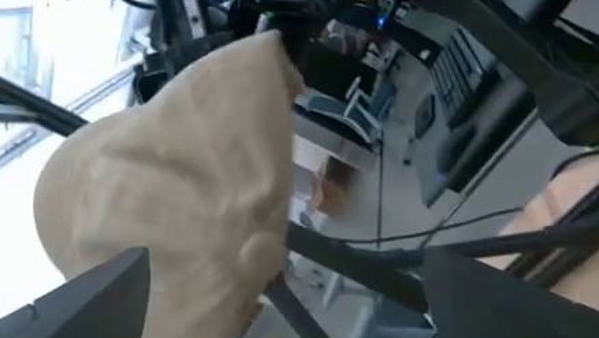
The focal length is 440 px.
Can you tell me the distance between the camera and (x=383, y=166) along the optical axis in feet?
16.69

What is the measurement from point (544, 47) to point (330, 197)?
17.655 ft

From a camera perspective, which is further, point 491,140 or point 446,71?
point 446,71

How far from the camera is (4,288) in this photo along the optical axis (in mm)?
3406

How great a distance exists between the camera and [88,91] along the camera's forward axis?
12.218 feet

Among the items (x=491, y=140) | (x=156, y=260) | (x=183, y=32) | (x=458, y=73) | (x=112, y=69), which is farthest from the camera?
(x=112, y=69)

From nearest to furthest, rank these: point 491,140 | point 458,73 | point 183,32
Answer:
point 183,32, point 491,140, point 458,73

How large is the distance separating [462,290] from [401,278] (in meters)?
0.66

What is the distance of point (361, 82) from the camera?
197.08 inches

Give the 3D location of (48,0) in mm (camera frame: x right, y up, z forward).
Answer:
(-1757, 1183, 2962)

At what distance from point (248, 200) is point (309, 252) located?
1.687 feet

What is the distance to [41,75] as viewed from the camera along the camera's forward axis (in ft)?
10.11

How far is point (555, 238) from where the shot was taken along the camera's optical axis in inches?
25.21

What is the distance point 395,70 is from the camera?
5.08 meters

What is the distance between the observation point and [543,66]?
1.764 ft

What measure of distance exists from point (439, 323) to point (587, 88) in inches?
20.67

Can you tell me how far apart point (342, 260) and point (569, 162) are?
0.40 meters

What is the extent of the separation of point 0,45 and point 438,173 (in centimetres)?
286.0

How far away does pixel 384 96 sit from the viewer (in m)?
4.83

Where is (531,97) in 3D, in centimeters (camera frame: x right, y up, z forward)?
(44.7, 13.7, 92.4)

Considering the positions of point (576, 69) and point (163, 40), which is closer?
point (163, 40)

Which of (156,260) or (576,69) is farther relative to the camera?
(576,69)

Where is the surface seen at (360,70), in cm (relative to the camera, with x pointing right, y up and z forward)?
(64.6, 107.2, 501.8)
